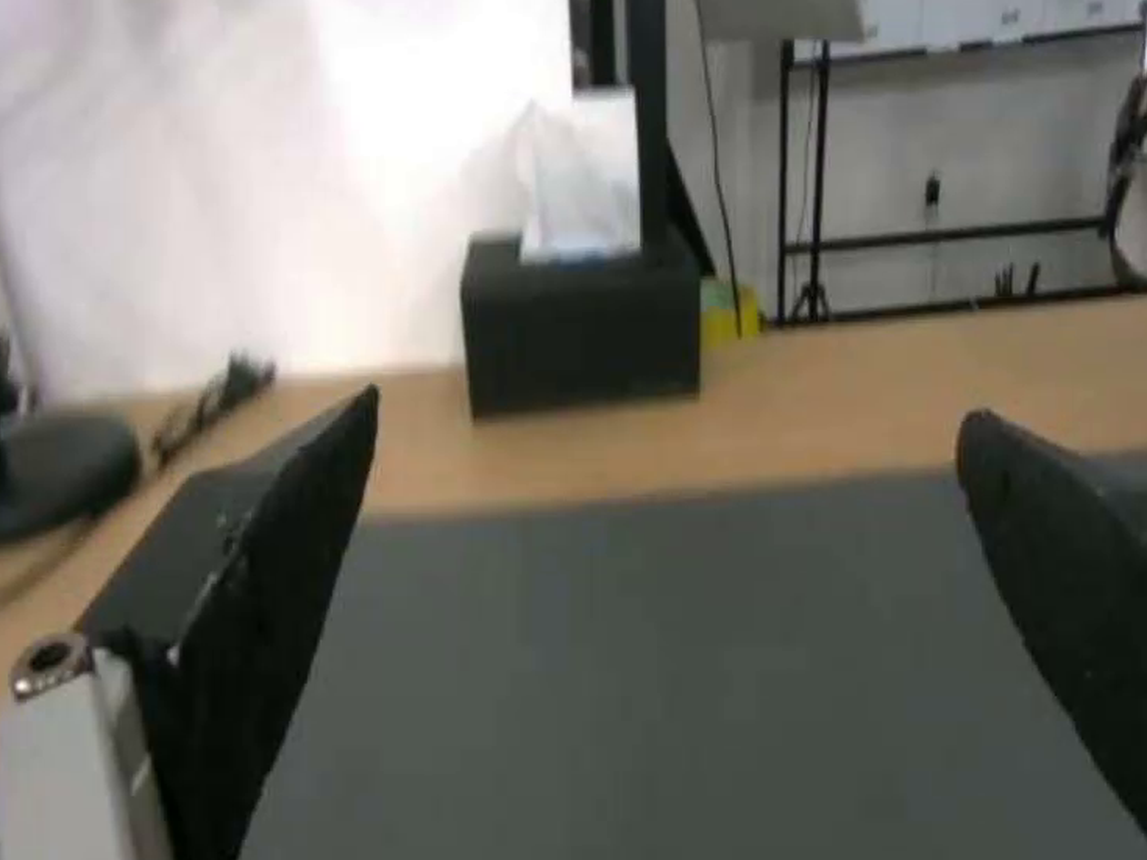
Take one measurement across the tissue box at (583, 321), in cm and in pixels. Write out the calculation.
True size ≈ 19.6 cm
Endpoints: (463, 327), (697, 317)
Size in the image = √((697 - 463)² + (327 - 317)²) = 234 px
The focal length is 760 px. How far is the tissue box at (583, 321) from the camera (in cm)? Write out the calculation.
Depth = focal length · true size / size in the image = 760 · 19.6 / 234 = 63.7 cm
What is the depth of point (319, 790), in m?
0.362
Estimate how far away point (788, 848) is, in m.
0.324
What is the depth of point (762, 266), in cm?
302.4
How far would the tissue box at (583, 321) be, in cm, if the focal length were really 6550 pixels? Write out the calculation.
Depth = focal length · true size / size in the image = 6550 · 19.6 / 234 = 548.6 cm
